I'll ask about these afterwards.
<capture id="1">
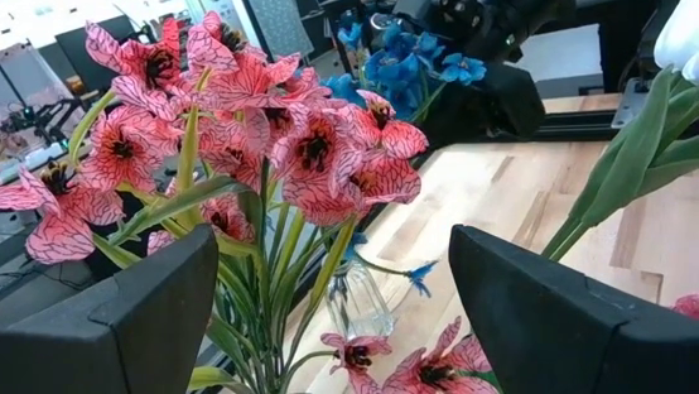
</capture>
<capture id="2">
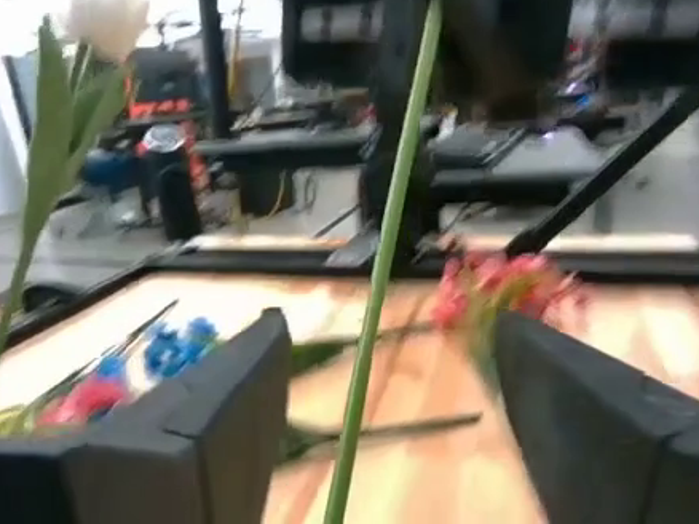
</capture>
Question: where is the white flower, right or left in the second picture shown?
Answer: Left.

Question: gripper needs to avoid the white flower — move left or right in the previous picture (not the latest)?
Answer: Left.

